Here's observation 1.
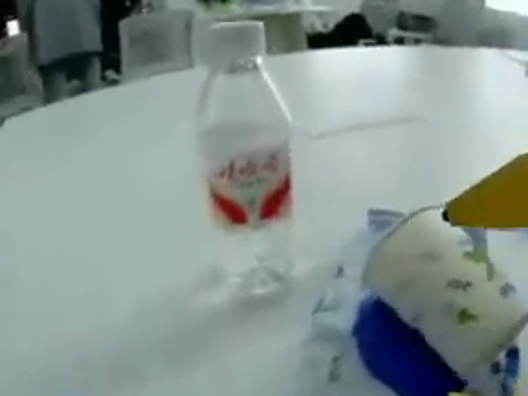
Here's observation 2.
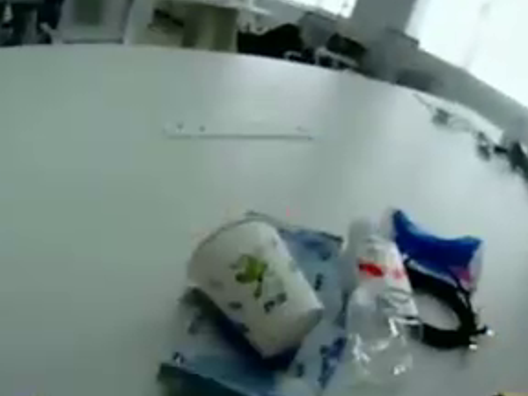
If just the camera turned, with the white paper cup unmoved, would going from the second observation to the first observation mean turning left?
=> yes
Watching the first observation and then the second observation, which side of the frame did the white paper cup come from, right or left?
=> right
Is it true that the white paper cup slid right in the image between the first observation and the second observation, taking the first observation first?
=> no
